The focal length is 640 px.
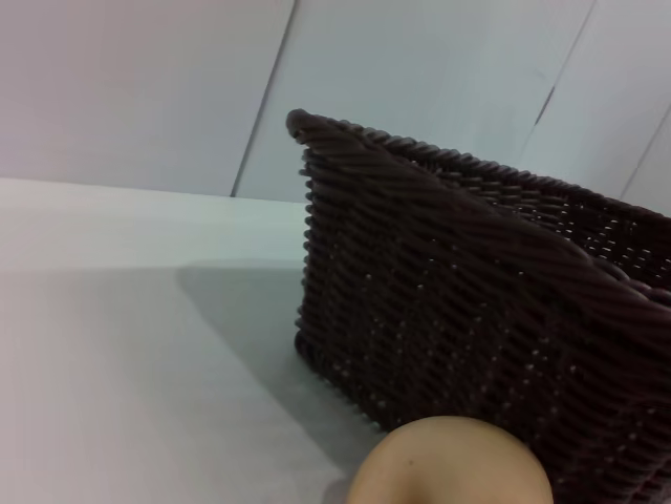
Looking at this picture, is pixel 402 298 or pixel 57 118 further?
pixel 57 118

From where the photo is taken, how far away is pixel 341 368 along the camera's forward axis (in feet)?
1.01

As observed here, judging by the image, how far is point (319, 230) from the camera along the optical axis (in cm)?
30.8

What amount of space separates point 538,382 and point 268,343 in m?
0.16

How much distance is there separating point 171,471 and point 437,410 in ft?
0.36

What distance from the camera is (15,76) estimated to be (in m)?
0.39

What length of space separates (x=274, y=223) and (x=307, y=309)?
0.20 m

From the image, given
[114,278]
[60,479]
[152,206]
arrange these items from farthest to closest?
[152,206] → [114,278] → [60,479]

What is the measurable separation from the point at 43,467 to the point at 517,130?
0.59 m

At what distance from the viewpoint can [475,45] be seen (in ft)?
1.92

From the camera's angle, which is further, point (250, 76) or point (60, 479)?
point (250, 76)

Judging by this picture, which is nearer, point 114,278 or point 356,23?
point 114,278

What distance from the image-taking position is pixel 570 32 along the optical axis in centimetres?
65.0

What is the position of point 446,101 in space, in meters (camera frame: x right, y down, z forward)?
(0.110, -0.144, 0.601)

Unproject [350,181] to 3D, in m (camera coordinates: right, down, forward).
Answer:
(0.010, -0.032, 0.278)

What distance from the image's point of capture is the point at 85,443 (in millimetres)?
239

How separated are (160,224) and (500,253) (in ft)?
0.93

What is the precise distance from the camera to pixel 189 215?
47.3 cm

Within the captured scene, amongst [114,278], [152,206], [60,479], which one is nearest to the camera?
[60,479]

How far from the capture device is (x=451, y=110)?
2.011 ft

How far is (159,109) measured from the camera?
0.45 metres

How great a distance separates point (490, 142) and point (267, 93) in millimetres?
282

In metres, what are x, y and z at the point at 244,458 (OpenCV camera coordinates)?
(-0.034, 0.083, 0.262)
